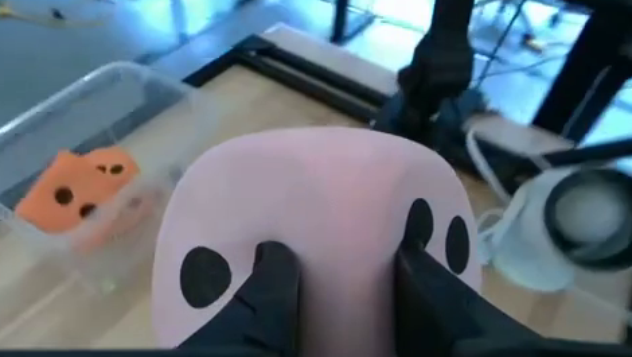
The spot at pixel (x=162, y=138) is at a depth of 66.9 cm.
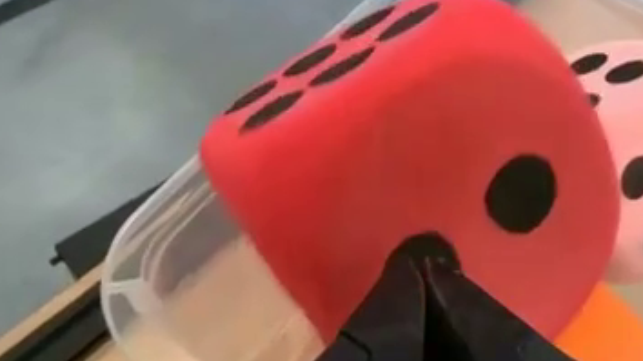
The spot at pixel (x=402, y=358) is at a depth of 6.8 cm.
